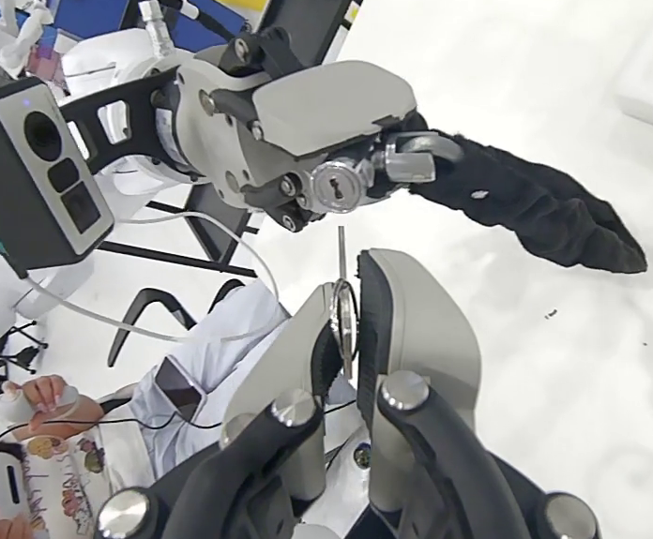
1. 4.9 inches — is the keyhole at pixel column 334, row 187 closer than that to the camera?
No
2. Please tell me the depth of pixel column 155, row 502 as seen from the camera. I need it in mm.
73 millimeters
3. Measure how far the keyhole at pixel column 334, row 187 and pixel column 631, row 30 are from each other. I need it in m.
0.403 meters
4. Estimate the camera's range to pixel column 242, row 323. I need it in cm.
89.9 centimeters
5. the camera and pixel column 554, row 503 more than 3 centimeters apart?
Yes
